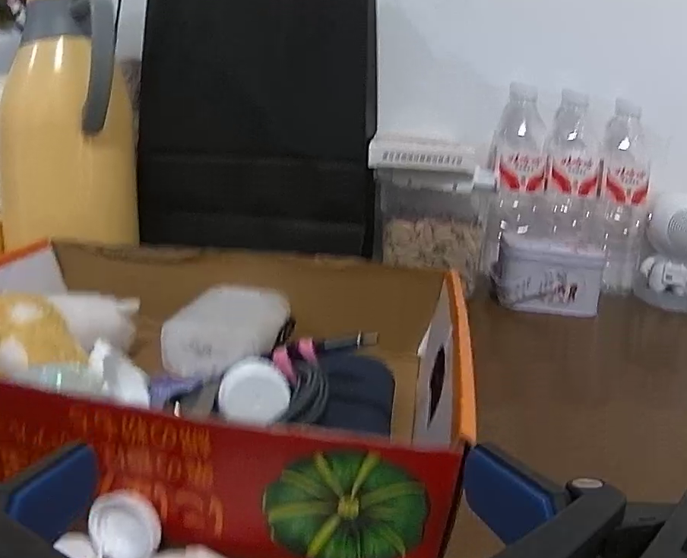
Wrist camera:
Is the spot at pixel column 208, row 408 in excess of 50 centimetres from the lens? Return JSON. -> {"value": false}
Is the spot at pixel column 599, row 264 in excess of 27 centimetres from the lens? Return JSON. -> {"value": true}
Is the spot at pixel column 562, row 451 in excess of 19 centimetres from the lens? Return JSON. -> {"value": true}
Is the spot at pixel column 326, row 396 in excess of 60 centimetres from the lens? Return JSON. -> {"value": false}
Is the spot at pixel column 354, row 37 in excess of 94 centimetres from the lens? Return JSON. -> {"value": false}
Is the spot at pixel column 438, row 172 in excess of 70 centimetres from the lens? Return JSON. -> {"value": false}
